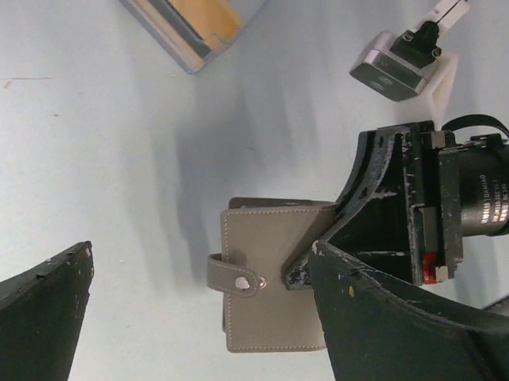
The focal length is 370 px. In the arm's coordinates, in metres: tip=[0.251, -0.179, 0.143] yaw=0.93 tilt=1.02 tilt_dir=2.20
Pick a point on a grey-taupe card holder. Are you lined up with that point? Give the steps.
Grey-taupe card holder: pixel (269, 226)
Spot straight below the gripper: (122, 244)
Error right in the image ≈ 0.083 m
Error up in the image ≈ 0.012 m
Image right, in the arm's axes = (cos(yaw), sin(yaw)) = (cos(0.93), sin(0.93)) = (0.598, 0.802)
Image up, in the arm's axes = (-sin(yaw), cos(yaw)) = (-0.802, 0.598)
Move = error right × image right + error up × image up = 0.083 × (0.598, 0.802) + 0.012 × (-0.802, 0.598) = (0.040, 0.074) m
Goal = tip + move = (0.251, -0.179) + (0.040, 0.074) = (0.291, -0.105) m
Length of the move = √(0.040² + 0.074²) = 0.084 m
Lined up (within 0.02 m)? 0.084 ≥ 0.02, so no
